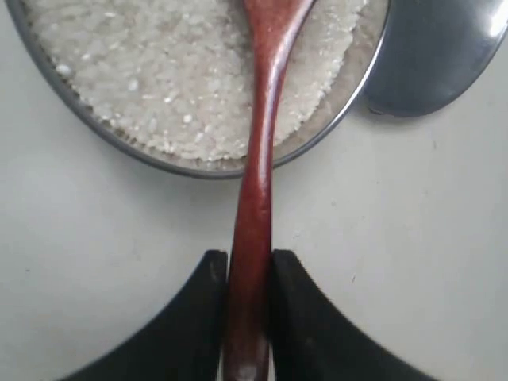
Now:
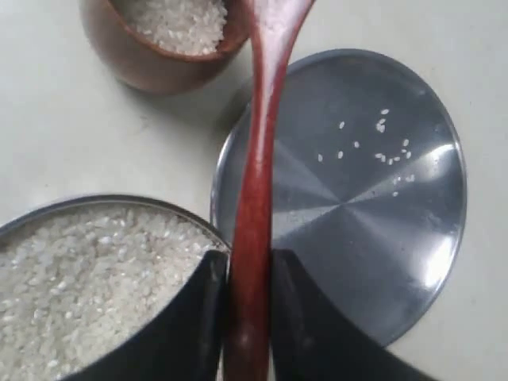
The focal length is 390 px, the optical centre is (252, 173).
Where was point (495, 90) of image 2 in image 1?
out of view
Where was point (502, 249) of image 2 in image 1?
out of view
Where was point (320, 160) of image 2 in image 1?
out of view
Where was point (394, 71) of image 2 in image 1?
out of view
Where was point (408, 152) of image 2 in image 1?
out of view
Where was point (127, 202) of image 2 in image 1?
out of view
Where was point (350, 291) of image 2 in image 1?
[405, 53]
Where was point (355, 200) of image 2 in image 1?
out of view
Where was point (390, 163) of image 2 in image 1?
out of view
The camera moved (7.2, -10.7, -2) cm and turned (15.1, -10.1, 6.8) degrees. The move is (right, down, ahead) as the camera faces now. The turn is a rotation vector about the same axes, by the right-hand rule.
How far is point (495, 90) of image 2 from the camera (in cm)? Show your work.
In image 1: out of view, so can't triangulate
Estimated depth ≈ 32.7 cm
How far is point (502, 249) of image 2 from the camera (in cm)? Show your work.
In image 1: out of view, so can't triangulate
Estimated depth ≈ 33.8 cm
